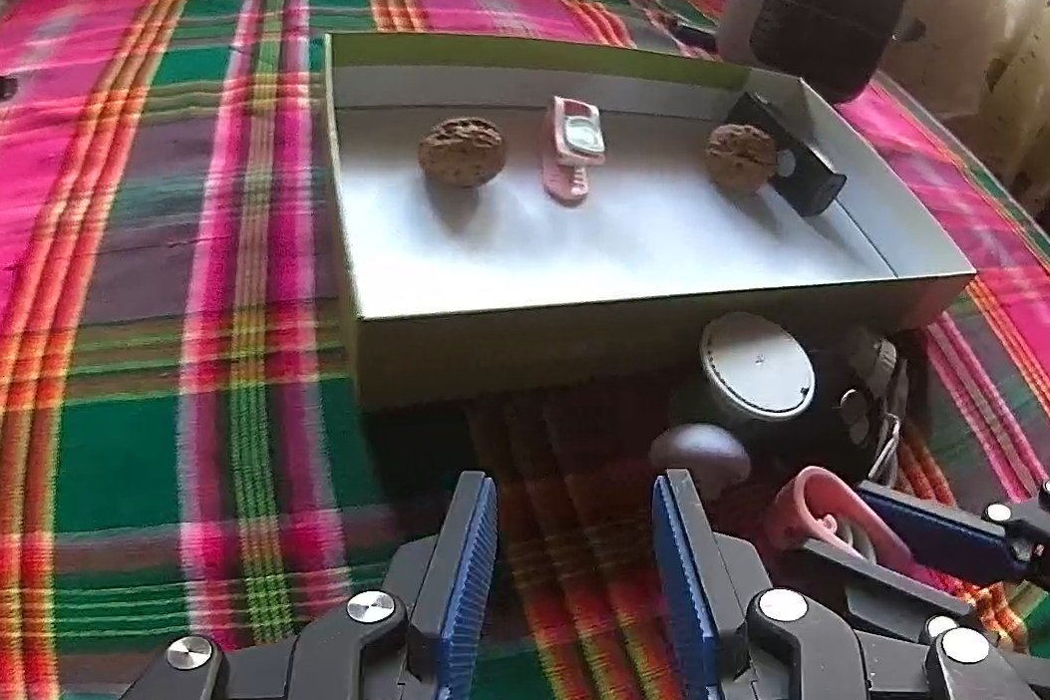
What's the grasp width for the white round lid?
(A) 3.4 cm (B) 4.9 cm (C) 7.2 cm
A
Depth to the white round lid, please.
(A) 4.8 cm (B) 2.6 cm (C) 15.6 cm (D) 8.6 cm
C
